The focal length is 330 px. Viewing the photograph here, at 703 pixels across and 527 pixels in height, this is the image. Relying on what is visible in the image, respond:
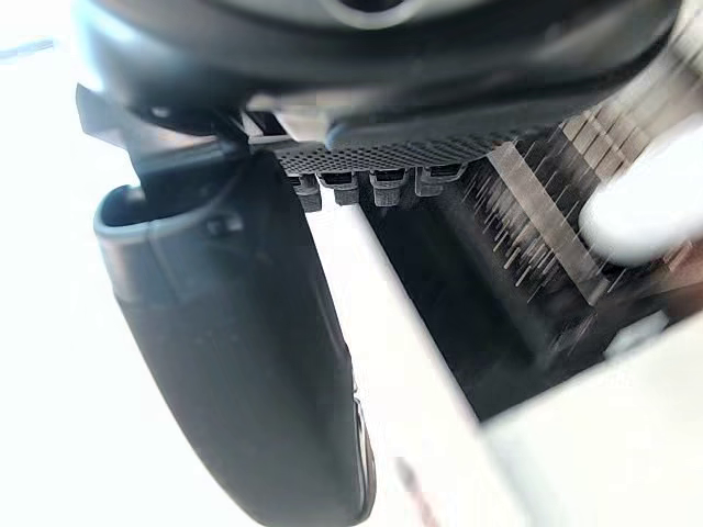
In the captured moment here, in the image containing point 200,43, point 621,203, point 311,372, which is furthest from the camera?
point 621,203

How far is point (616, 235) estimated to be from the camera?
1.081 ft

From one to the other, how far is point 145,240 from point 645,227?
393 mm

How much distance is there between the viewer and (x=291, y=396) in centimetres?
5.8

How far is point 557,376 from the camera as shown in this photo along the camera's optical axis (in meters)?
0.311

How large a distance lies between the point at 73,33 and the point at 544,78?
0.202 feet

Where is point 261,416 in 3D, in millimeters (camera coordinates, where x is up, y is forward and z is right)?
(-26, 57, -17)

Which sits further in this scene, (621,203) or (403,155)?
(621,203)

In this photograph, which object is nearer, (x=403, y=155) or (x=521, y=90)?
(x=521, y=90)

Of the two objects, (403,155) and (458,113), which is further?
(403,155)

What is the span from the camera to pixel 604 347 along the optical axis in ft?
1.065

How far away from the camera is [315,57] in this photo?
0.040 m

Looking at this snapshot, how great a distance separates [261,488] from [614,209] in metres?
0.386

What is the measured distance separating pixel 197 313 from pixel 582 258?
1.347ft

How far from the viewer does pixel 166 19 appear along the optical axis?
0.120 ft

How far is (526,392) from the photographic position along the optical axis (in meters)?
0.302

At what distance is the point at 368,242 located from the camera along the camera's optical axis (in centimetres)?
29.9

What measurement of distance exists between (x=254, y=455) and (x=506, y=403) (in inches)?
11.57

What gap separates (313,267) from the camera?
62 millimetres

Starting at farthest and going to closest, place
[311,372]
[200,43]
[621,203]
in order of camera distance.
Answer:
[621,203]
[311,372]
[200,43]

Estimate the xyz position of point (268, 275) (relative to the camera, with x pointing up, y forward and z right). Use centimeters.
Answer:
(-0.1, 5.1, -1.4)

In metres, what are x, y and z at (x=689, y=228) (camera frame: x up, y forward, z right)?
(0.035, 0.277, 0.283)

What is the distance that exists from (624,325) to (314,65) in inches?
16.22
